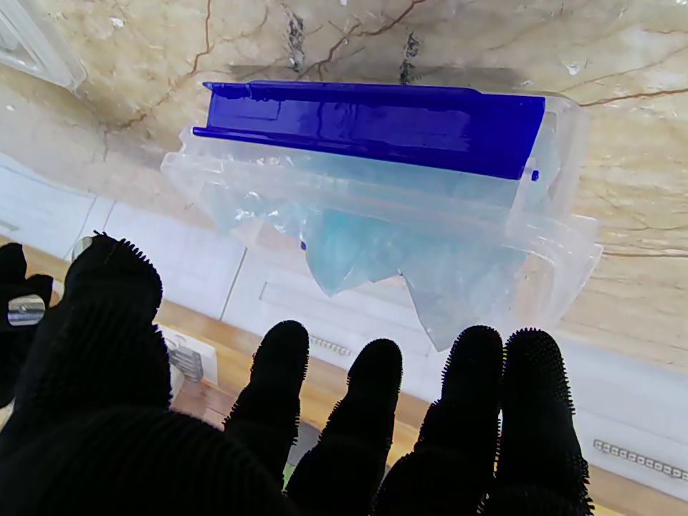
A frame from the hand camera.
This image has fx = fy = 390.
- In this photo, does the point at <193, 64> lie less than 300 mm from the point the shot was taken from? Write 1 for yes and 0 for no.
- 1
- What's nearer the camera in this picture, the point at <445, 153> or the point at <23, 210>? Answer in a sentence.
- The point at <445, 153> is in front.
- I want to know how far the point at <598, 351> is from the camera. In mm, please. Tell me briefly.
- Looks like 420 mm.
